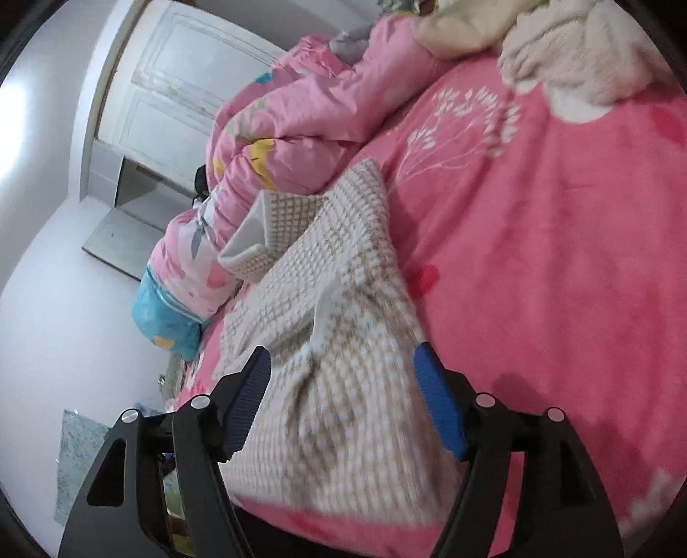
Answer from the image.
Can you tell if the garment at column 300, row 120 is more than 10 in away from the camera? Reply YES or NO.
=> YES
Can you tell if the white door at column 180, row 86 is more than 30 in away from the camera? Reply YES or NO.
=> YES
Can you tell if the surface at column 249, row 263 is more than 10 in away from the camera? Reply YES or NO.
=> YES
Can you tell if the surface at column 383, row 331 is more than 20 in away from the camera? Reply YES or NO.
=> NO
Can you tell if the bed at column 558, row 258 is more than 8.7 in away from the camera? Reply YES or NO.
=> NO
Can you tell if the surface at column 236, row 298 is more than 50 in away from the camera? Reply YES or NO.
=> NO
